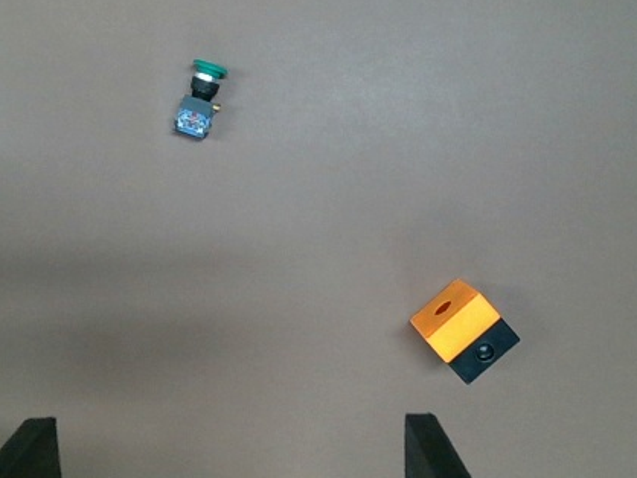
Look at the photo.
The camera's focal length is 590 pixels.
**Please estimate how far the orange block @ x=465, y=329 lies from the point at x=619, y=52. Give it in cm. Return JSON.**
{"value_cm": 34.8}

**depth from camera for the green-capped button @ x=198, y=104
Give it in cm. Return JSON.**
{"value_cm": 60.3}

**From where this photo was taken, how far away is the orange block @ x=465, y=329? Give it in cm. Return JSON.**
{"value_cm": 60.6}

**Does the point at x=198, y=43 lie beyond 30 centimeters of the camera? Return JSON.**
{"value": true}

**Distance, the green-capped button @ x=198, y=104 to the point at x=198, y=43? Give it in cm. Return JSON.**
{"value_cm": 7.3}

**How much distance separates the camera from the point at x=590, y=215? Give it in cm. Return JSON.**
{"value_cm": 67.9}

